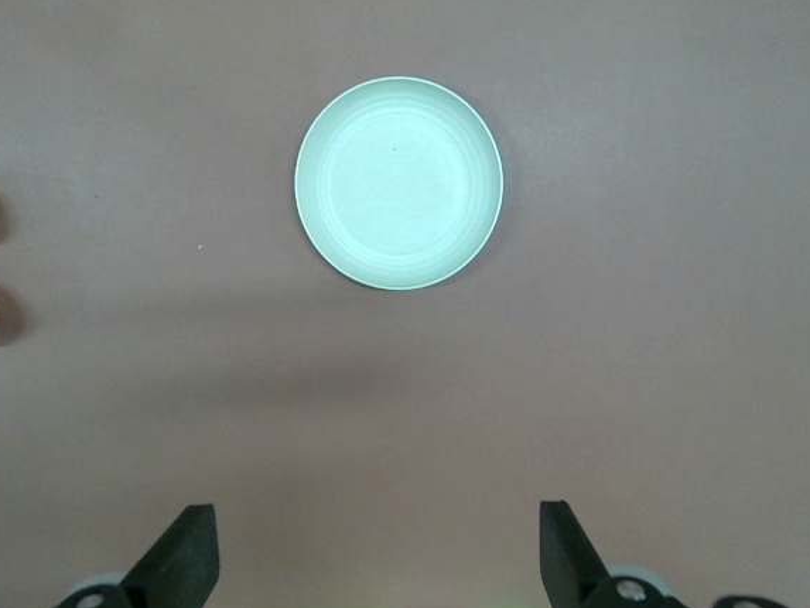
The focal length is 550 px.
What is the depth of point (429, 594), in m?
0.712
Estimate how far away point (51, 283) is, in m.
0.643
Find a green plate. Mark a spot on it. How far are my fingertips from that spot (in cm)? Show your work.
Where the fingertips would meet: pixel (378, 512), depth: about 16.4 cm
Green plate: pixel (400, 168), depth: about 60.7 cm
Ahead = object depth - fingertip depth = 60.7 - 16.4 = 44.3 cm
Right of the fingertips: about -0.5 cm
Down from the fingertips: about -22.0 cm
Distance = sqrt(ahead^2 + right^2 + down^2) = sqrt(44.3^2 + (-0.5)^2 + (-22.0)^2) = 49.5 cm
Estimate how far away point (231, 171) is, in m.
0.614
